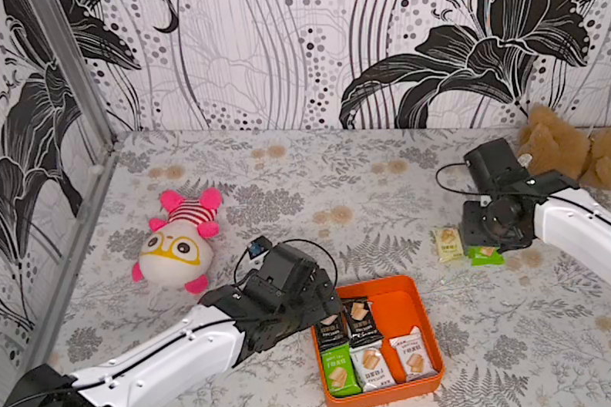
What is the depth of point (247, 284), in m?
0.69
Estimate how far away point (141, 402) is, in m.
0.49
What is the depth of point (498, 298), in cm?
98.7
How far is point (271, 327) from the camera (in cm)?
64.3
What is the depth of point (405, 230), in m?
1.08
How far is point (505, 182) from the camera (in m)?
0.74
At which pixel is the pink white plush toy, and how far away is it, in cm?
(174, 246), 96.4 cm
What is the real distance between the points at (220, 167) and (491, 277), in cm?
59.0
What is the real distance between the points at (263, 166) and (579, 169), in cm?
63.5
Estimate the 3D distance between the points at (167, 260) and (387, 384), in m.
0.41
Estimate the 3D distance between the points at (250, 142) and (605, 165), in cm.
71.8
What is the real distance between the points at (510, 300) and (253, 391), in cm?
46.2
